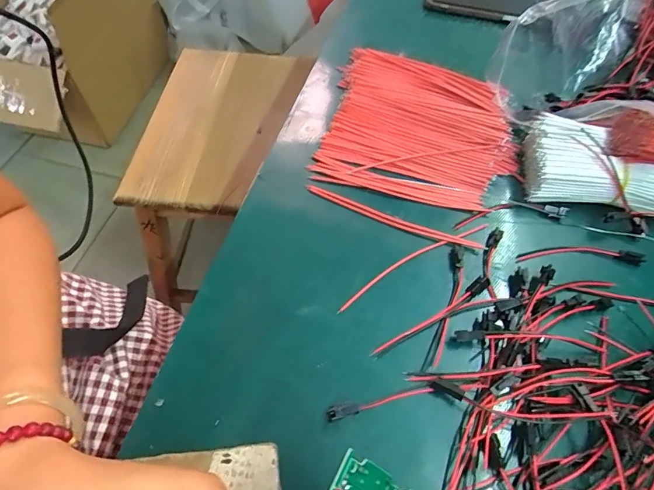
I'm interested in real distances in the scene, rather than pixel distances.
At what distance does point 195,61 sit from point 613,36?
2.114 feet

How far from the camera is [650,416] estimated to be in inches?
10.24

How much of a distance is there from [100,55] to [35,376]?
1431 millimetres

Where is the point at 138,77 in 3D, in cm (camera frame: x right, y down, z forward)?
(-60.6, -53.8, 136.8)

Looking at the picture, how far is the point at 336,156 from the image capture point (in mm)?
364

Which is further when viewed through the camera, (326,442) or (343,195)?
(343,195)

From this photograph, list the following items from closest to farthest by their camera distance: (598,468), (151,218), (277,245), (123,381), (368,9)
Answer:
(598,468) → (277,245) → (123,381) → (151,218) → (368,9)

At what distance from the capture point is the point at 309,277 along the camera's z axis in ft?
1.011

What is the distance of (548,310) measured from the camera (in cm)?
29.2

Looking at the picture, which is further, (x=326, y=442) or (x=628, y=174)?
(x=628, y=174)

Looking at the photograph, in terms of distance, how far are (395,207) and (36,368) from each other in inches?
10.03

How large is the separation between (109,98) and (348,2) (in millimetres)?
804

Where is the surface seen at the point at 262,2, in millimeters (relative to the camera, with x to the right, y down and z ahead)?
(-209, -789, 1383)

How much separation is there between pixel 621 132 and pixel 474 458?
271 mm

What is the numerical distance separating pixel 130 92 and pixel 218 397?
1.372m

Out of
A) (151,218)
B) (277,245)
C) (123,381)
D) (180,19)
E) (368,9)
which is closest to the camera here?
(277,245)

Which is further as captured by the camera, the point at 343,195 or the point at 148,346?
the point at 148,346

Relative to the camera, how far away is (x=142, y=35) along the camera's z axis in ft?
4.504

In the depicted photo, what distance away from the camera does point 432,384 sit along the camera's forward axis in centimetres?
26.7

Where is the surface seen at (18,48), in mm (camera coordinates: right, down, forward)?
(-821, -524, 1134)

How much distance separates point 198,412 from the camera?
10.00 inches

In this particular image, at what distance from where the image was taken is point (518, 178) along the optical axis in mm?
362

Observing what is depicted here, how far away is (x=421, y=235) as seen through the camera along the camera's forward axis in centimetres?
32.9
